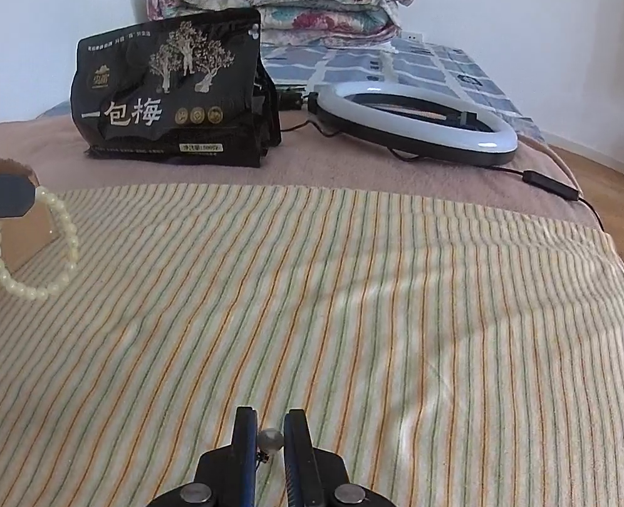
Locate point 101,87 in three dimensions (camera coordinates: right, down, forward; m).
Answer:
(-0.222, -0.196, 0.355)

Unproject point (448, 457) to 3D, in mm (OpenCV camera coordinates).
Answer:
(66, 90, 152)

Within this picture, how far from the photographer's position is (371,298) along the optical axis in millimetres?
224

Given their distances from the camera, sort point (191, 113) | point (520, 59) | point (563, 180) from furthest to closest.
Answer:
point (520, 59) → point (563, 180) → point (191, 113)

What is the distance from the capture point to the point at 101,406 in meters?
0.163

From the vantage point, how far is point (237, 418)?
0.342ft

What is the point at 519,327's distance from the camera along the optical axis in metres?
0.209

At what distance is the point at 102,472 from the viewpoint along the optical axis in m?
0.136

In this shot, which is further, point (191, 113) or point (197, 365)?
point (191, 113)

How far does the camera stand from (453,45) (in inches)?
51.11

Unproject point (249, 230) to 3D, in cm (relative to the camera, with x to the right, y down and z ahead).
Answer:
(-4.4, -1.6, 27.2)

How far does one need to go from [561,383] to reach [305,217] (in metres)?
0.208

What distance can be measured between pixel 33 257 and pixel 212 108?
8.08 inches

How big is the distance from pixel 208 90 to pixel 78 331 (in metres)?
0.244

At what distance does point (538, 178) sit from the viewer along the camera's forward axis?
36.2 cm

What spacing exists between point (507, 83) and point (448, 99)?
44.57 inches

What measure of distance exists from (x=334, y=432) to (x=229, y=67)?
31.1cm

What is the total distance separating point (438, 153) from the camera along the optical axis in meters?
0.363

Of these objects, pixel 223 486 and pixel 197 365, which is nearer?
pixel 223 486

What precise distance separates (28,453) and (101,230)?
187mm

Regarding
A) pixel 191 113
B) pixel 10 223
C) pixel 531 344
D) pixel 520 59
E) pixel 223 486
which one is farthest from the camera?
pixel 520 59

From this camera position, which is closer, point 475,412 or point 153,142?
point 475,412

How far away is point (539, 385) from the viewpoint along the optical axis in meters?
0.180
